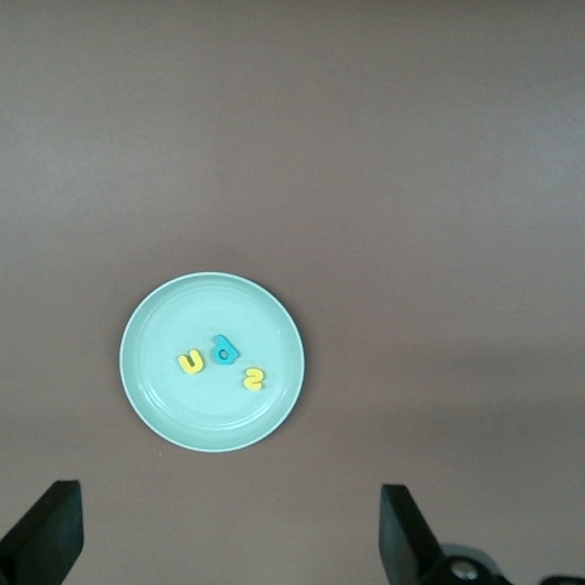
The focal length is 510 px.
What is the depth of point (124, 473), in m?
0.592
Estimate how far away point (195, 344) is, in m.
0.561
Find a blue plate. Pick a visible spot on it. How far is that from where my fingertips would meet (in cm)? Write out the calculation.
Where the fingertips would meet: pixel (235, 495), depth ≈ 16.4 cm
Blue plate: pixel (208, 410), depth ≈ 57.2 cm
Forward = object depth - fingertip depth = 57.2 - 16.4 = 40.8 cm
Right of the fingertips ≈ -5.7 cm
Down from the fingertips ≈ 5.2 cm
Total distance = √(forward² + right² + down²) = √(40.8² + (-5.7)² + 5.2²) = 41.5 cm
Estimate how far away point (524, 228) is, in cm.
54.4
